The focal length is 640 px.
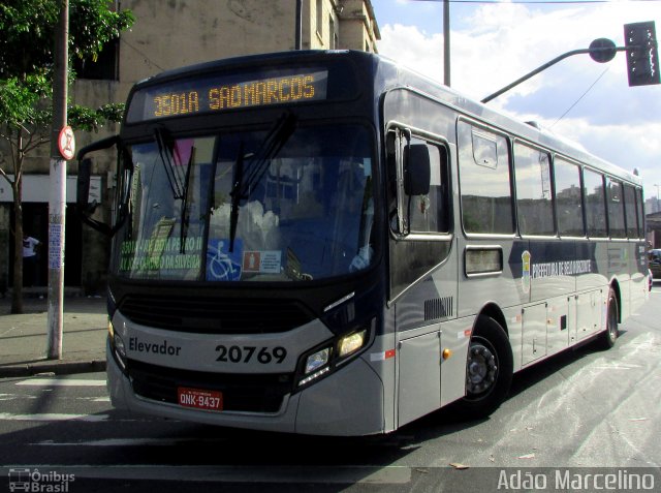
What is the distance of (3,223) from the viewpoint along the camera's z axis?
18047mm

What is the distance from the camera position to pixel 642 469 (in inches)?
199

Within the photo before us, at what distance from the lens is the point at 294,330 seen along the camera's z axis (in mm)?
4402

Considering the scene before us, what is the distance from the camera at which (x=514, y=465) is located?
16.8ft

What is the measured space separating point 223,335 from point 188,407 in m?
0.64

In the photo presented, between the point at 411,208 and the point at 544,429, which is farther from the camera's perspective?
the point at 544,429

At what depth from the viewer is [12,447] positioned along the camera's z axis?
560 cm

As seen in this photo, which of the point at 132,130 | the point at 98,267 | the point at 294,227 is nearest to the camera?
the point at 294,227

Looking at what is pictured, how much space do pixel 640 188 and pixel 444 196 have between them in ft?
31.0

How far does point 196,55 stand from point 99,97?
3.10m

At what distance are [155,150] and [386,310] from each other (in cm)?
229

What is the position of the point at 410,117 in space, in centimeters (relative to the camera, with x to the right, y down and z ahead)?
(64, -103, 513)

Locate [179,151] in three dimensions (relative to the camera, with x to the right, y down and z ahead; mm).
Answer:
(-1190, -747, 5055)

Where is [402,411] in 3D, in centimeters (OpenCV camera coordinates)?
(53, 122, 473)

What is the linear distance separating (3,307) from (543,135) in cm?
1318

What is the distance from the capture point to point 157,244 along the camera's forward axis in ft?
16.5

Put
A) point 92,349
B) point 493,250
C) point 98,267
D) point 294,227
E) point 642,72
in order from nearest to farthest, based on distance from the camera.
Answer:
point 294,227 → point 493,250 → point 92,349 → point 642,72 → point 98,267

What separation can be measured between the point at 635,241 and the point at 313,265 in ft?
33.2

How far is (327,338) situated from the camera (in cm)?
438

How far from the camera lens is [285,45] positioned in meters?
19.4

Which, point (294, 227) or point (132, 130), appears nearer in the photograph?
point (294, 227)

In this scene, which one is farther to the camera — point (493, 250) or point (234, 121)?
point (493, 250)

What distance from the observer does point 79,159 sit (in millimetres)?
5719
